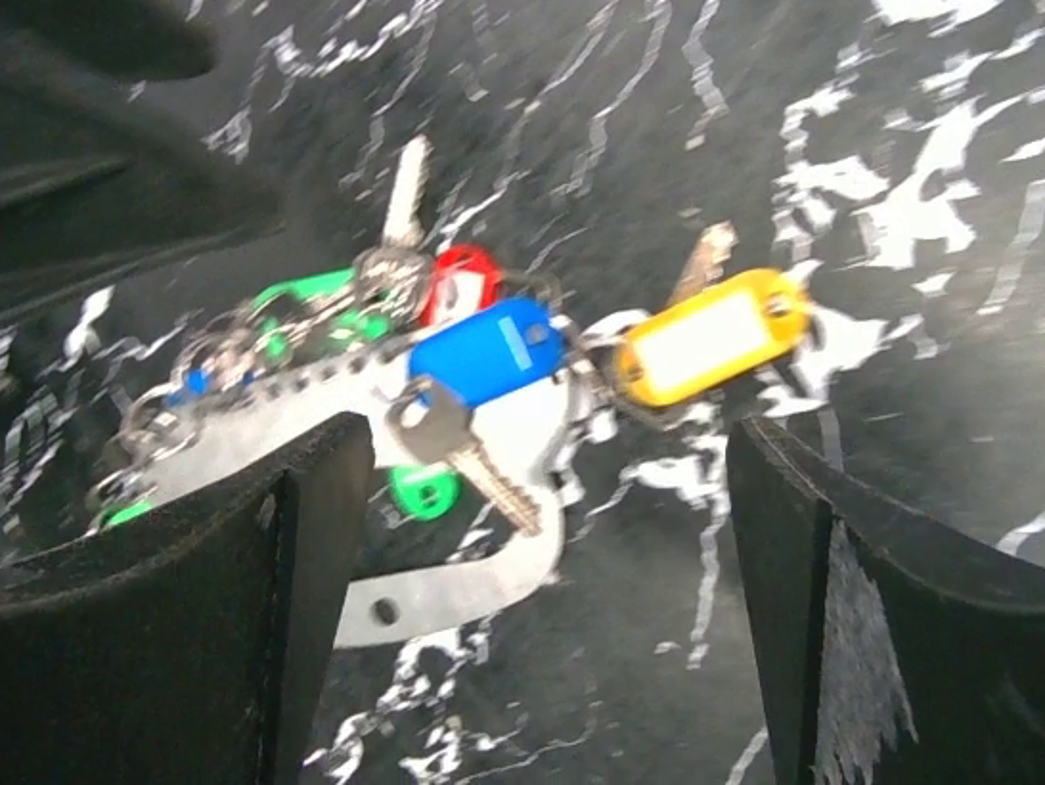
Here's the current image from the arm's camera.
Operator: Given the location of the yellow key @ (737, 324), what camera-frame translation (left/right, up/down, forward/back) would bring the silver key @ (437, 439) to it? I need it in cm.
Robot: right 7.7 centimeters, up 3.1 centimeters, back 2.3 centimeters
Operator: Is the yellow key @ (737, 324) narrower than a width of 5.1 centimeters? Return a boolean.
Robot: true
